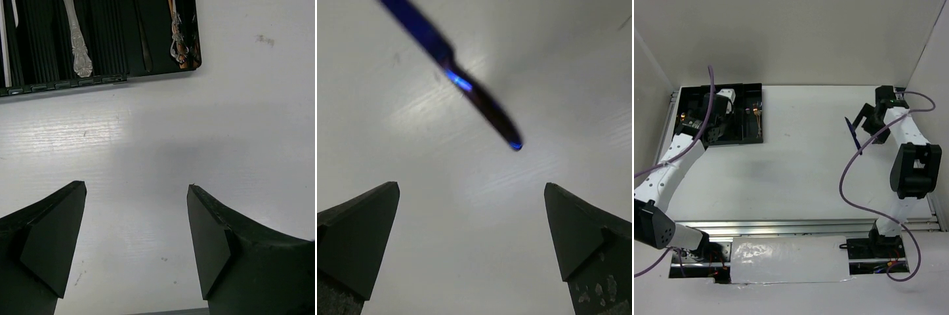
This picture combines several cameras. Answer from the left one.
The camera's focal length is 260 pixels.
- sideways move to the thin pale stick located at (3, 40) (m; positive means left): 0.175
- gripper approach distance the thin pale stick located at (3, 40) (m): 0.238
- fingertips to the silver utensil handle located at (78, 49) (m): 0.252
